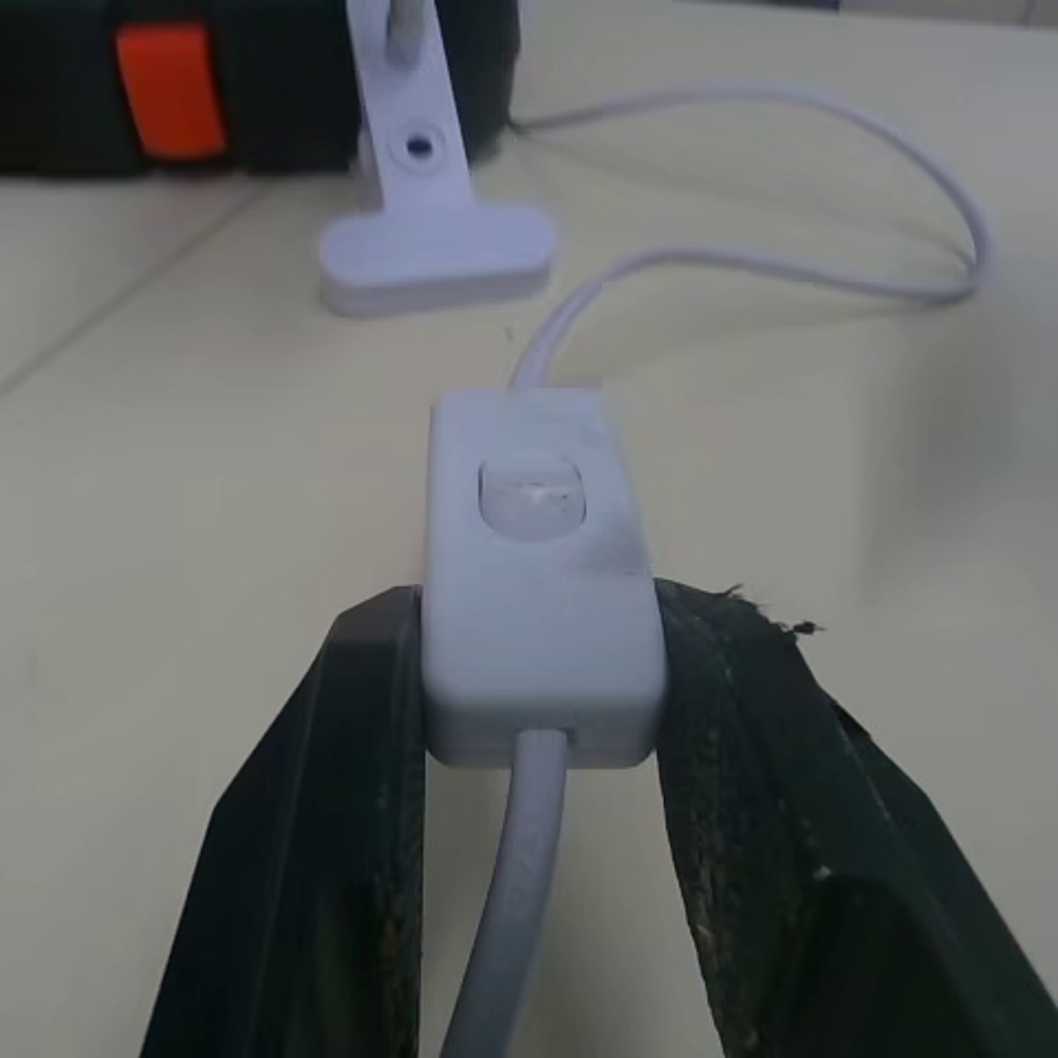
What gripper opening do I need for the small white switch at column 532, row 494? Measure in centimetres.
Around 1.2 cm across.
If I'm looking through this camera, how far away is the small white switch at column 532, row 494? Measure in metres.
Its depth is about 0.096 m.
